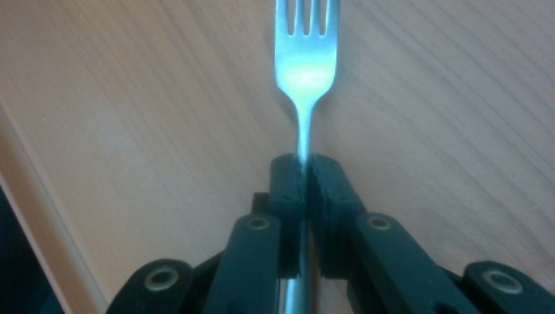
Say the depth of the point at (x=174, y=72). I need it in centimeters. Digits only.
13.9
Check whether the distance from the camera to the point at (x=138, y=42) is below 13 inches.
Yes.
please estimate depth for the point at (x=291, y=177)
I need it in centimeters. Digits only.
8.5
